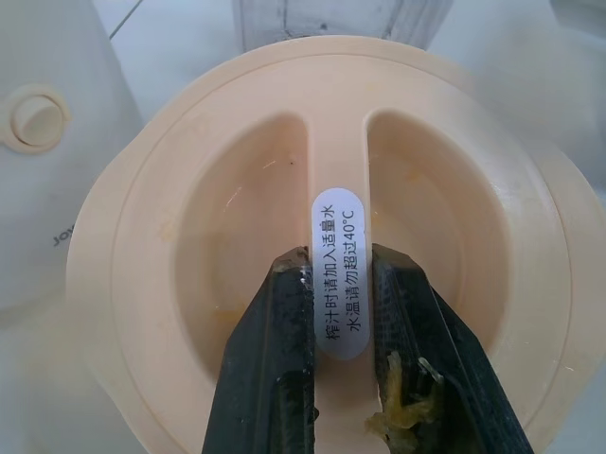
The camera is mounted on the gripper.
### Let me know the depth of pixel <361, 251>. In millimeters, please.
90 mm

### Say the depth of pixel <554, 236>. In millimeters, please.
103 mm

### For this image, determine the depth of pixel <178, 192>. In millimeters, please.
107 mm

